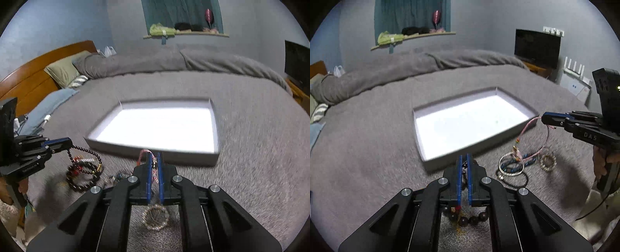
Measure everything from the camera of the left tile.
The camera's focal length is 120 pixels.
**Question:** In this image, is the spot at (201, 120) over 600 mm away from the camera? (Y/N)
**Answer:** N

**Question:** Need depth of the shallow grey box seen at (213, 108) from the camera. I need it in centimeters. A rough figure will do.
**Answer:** 26 cm

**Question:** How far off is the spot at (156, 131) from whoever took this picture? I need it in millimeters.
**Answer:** 281 mm

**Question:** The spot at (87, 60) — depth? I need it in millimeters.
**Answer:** 961 mm

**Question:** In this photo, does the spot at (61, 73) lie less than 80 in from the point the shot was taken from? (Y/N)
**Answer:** Y

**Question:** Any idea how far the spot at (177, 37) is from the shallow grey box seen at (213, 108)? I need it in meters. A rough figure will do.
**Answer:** 2.15 m

